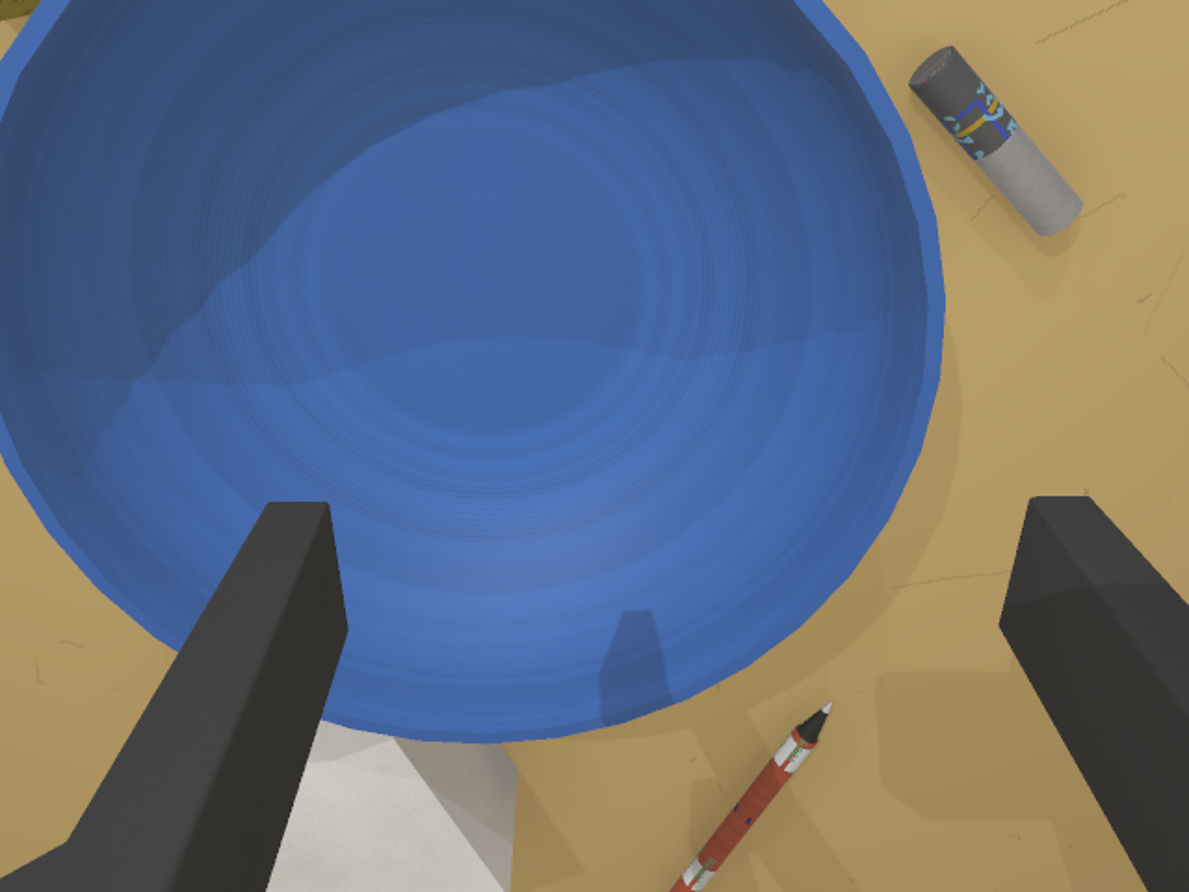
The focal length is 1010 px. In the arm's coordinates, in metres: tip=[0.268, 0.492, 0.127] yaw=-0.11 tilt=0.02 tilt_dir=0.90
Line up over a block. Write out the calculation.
Block: pixel (398, 816)
Spot straight below the gripper: (627, 254)
Error right in the picture ≈ -0.055 m
Error up in the picture ≈ -0.124 m
Picture right, in the arm's axes = (cos(yaw), sin(yaw)) = (cos(-0.11), sin(-0.11)) = (0.994, -0.110)
Picture up, in the arm's axes = (-sin(yaw), cos(yaw)) = (0.110, 0.994)
Move = error right × picture right + error up × picture up = -0.055 × (0.994, -0.110) + (-0.124) × (0.110, 0.994) = (-0.068, -0.117) m
New position = tip + move = (0.268, 0.492) + (-0.068, -0.117) = (0.200, 0.375) m
Length of the move = √((-0.068)² + (-0.117)²) = 0.135 m
Lined up to begin with (within 0.02 m)? 0.135 ≥ 0.02, so no
